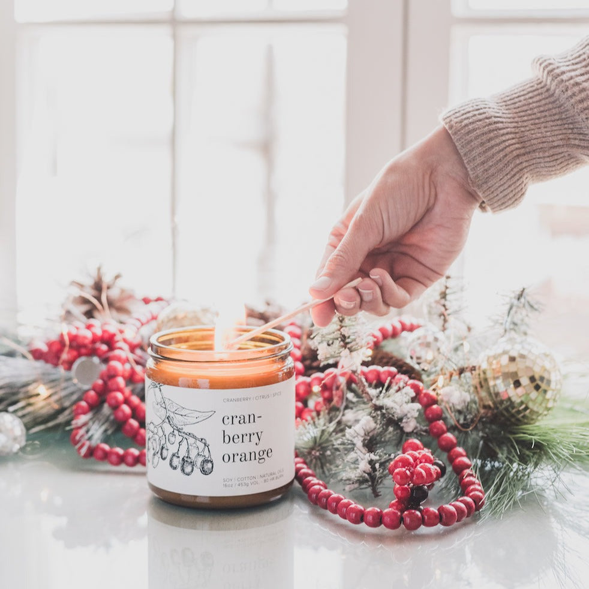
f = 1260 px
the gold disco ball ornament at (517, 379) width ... 2.3 inches
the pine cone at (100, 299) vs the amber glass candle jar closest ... The amber glass candle jar
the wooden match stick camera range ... 30.5 inches
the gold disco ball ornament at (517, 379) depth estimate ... 32.6 inches
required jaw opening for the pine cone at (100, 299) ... 2.3 inches
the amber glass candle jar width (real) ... 3.5 inches
